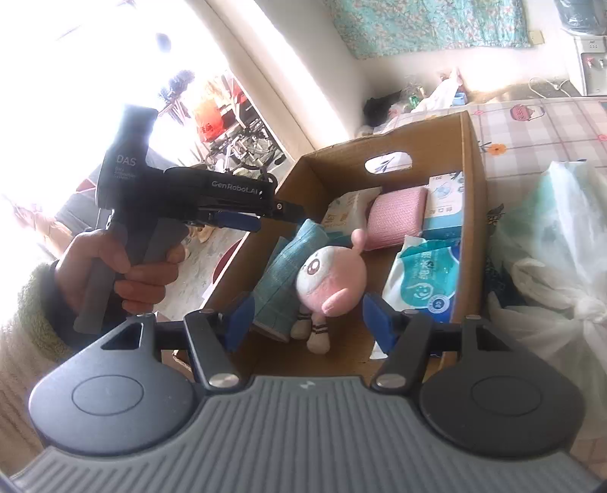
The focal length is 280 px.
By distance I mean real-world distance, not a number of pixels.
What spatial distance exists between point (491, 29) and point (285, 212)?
1825mm

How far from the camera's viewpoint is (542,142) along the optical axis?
35.1cm

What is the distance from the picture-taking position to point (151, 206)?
0.193m

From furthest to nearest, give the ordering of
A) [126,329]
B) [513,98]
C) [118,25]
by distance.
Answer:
1. [118,25]
2. [513,98]
3. [126,329]

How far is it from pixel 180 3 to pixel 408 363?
1886 millimetres

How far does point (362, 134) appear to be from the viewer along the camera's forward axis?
1.693 meters

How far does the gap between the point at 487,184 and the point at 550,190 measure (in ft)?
0.599

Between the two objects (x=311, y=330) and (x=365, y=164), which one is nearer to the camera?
(x=311, y=330)

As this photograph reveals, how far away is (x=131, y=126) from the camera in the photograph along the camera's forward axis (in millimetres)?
170

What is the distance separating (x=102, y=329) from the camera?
0.540 feet

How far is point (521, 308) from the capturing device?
172 millimetres

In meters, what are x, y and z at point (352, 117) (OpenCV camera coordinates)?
(0.279, -0.729, 1.695)

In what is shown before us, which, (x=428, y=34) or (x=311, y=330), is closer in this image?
(x=311, y=330)

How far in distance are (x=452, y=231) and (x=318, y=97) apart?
4.715 feet

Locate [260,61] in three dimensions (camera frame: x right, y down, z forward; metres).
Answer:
(-0.287, -1.021, 1.466)

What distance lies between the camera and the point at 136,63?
6.630 ft

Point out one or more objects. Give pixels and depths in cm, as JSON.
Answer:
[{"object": "wet wipes pack", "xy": [427, 281], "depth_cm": 27.6}, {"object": "plastic bags", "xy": [550, 266], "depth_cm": 16.6}]

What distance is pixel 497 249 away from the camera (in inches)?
9.27
